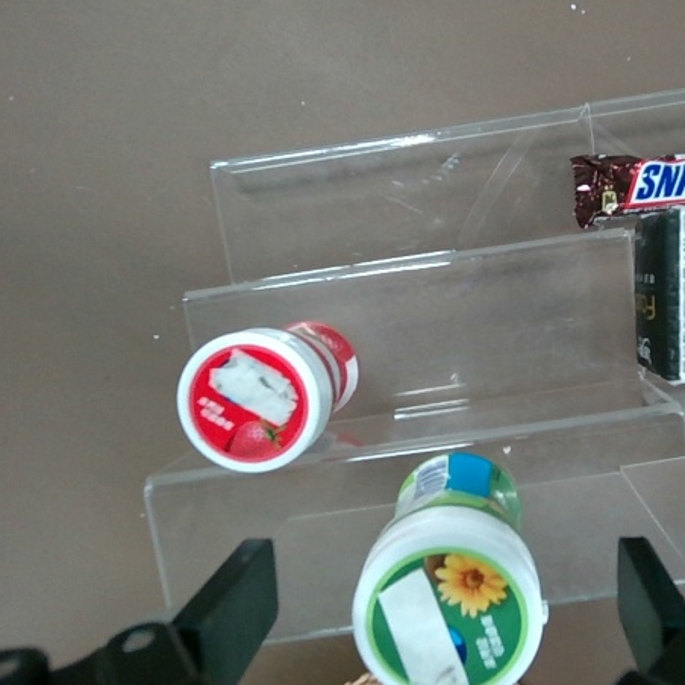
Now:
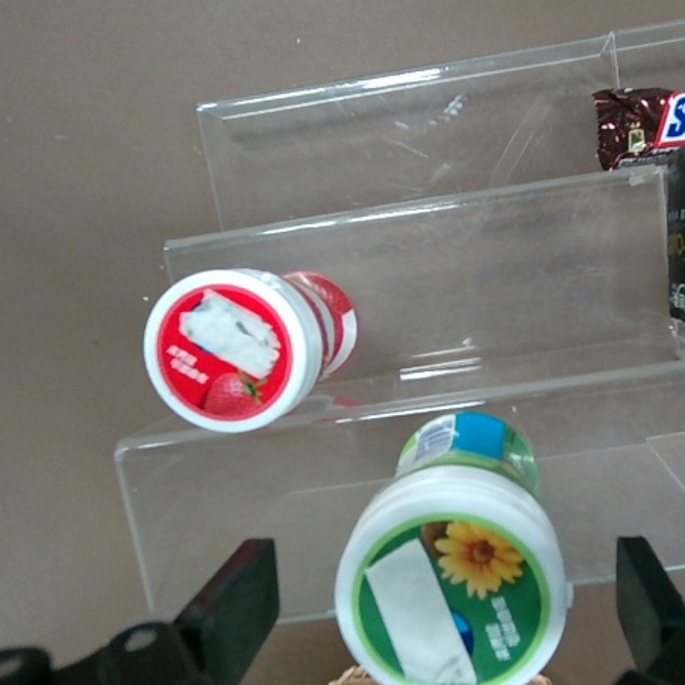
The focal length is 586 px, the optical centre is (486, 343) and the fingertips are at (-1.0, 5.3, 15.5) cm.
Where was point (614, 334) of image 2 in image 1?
[589, 377]
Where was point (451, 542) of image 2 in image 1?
[448, 570]
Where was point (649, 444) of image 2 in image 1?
[622, 472]
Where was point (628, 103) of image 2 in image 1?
[601, 168]
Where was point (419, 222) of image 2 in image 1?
[414, 277]
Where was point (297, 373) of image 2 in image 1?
[312, 421]
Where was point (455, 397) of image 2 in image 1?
[447, 439]
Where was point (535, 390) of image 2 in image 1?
[517, 433]
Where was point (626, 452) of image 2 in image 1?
[599, 482]
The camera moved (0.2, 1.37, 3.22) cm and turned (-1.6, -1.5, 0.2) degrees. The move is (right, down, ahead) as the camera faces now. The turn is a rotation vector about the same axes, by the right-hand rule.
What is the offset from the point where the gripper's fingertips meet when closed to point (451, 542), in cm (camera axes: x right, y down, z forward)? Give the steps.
Same point in image 1: (448, 570)
Lens distortion: small, but the shift is too small to rely on once the turn is undone
Estimated depth ≈ 13.1 cm
Right of the camera = (x - centre x) * depth / focal length = (451 - 486) * 13.1 / 586 = -0.8 cm
Down from the camera = (y - centre y) * depth / focal length = (542 - 343) * 13.1 / 586 = 4.4 cm
From the fingertips = (right, down, depth) - fingertips = (-0.8, 4.4, 13.1) - (-1.0, 5.3, 15.5) = (0.2, -0.9, -2.4) cm
Between the fingers? maybe
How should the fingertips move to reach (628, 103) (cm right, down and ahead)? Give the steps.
Same point in image 1: (601, 168)
Lens distortion: small
Corrected for the turn = (601, 168) rotated by (1.6, 1.5, -0.2) degrees = (617, 149)
Disparity in y = 149 - 103 = 46 px
Pixels from centre = 149 - 343 = -194 px
Depth = (focal length * move down - pixels from centre * move ahead) / disparity = (586 * 1.37 - (-194) * 3.22) / 46 = (802.82 - (-624.68)) / 46 = 1427.5 / 46 = 31.0 cm
Right of the camera = (x - centre x) * depth / focal length = (628 - 486) * 31.0 / 586 = 7.5 cm
Down from the camera = (y - centre y) * depth / focal length = (103 - 343) * 31.0 / 586 = -12.7 cm
From the fingertips = (right, down, depth) - fingertips = (7.5, -12.7, 31.0) - (-1.0, 5.3, 15.5) = (8.5, -18.0, 15.5) cm
Between the fingers? no
